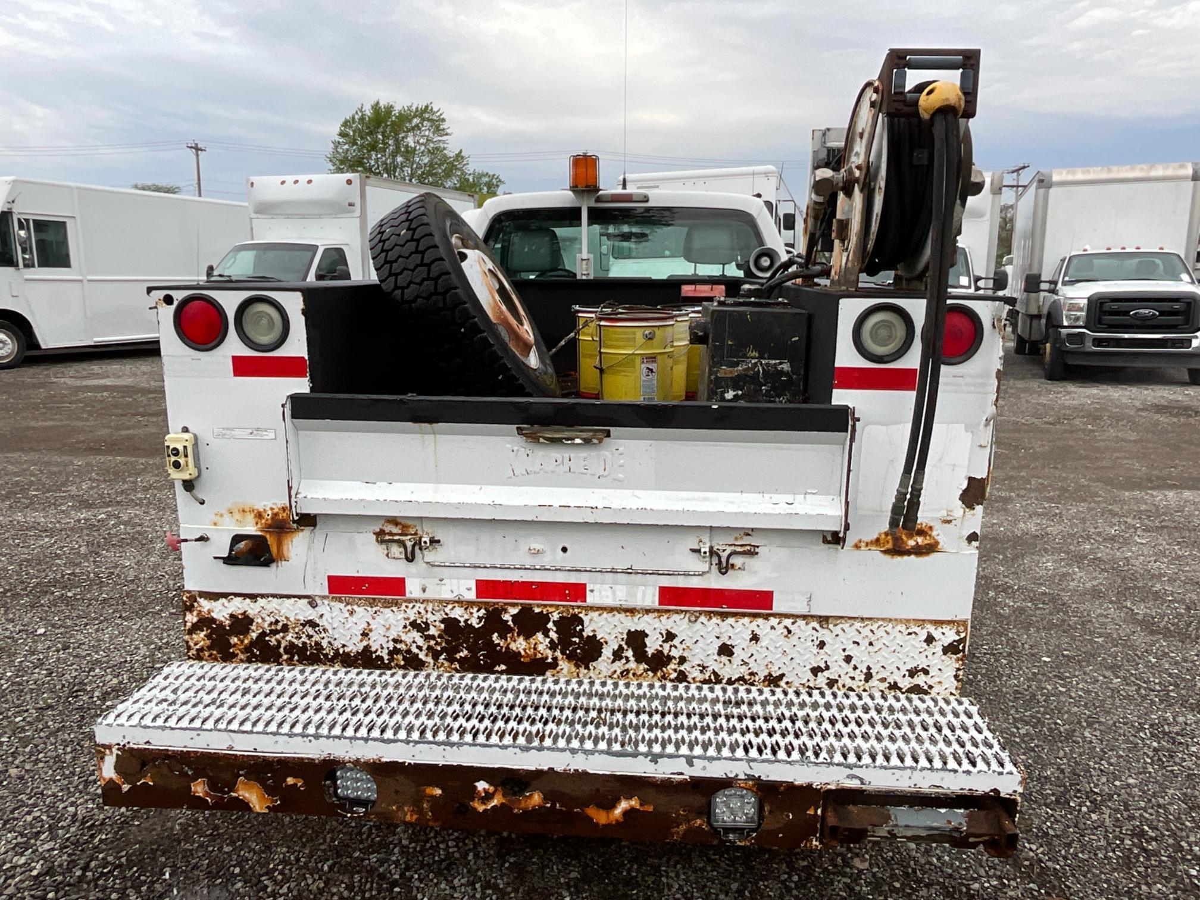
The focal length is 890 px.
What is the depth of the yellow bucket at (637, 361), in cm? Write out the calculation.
Opposite edges: (636, 309), (636, 401)
Physical size ≈ 28.1 cm
Size in pixels = 401 - 309 = 92 px
Depth = focal length · physical size / size in pixels = 890 · 28.1 / 92 = 271.8 cm
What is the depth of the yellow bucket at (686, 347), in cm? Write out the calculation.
Opposite edges: (689, 305), (688, 399)
Physical size ≈ 33.9 cm
Size in pixels = √((689 - 688)² + (399 - 305)²) = 94 px
Depth = focal length · physical size / size in pixels = 890 · 33.9 / 94 = 321.0 cm
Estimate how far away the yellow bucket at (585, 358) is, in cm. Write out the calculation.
Opposite edges: (586, 307), (588, 398)
Physical size ≈ 29.8 cm
Size in pixels = √((588 - 586)² + (398 - 307)²) = 91 px
Depth = focal length · physical size / size in pixels = 890 · 29.8 / 91 = 291.5 cm
